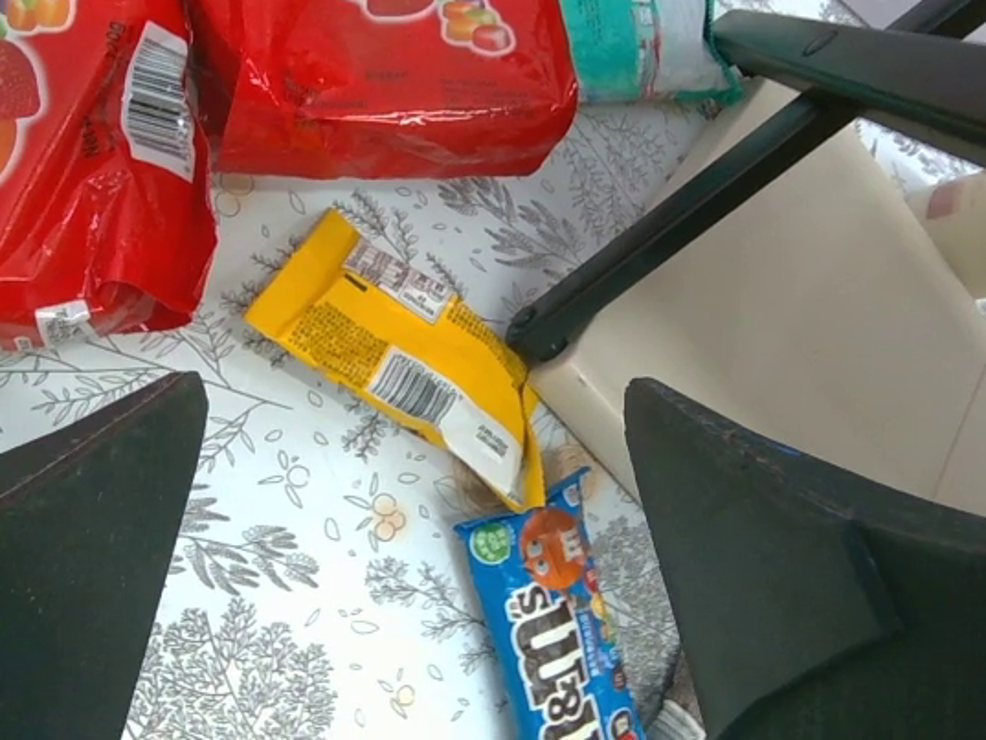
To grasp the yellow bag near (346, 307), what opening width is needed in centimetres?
~5.2cm
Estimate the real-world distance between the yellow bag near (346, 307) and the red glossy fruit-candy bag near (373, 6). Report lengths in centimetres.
~10.7cm
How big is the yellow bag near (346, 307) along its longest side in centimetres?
~12.0cm
